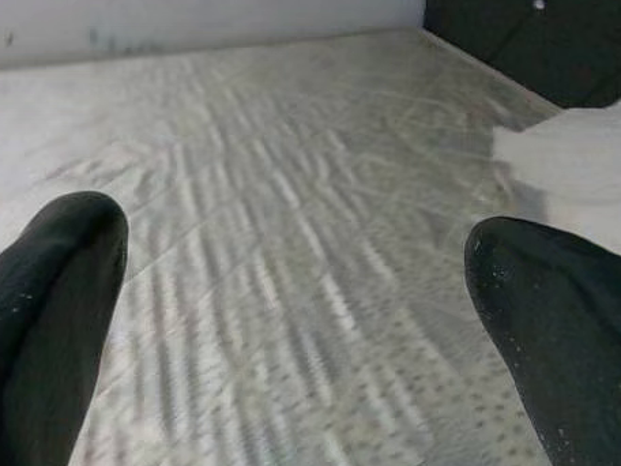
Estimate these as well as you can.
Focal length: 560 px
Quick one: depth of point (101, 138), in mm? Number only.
929
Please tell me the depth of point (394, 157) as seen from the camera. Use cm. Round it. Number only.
90
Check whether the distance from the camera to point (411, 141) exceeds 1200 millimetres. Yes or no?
No.
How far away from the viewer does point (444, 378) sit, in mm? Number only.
555
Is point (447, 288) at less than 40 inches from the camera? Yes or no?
Yes.
